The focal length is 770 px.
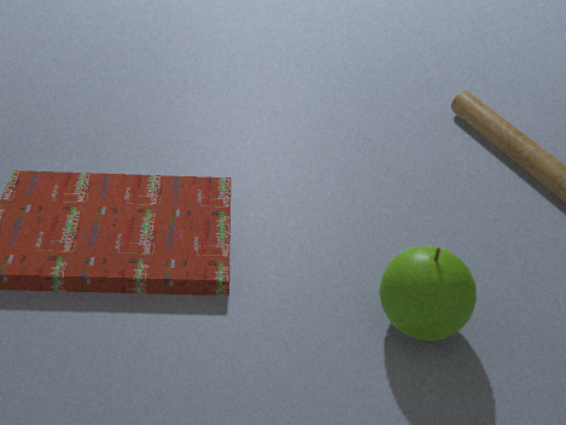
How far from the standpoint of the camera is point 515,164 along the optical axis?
718mm

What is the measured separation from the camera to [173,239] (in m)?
0.58

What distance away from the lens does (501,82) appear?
0.84 metres

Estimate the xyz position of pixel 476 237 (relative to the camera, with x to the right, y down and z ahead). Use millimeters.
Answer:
(156, 20, 631)

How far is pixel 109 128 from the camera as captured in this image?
2.340 ft

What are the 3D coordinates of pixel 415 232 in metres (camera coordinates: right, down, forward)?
(0.108, 0.016, 0.630)

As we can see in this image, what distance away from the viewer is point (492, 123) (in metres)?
0.73

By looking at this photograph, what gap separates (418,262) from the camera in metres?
0.51

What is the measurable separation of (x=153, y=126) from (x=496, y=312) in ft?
1.16

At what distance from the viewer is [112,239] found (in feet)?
1.88

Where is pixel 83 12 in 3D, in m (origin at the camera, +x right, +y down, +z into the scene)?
(-0.239, -0.239, 0.903)

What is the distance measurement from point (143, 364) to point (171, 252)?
0.09m

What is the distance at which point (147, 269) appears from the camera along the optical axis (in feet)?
1.81

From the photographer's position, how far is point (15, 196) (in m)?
0.60
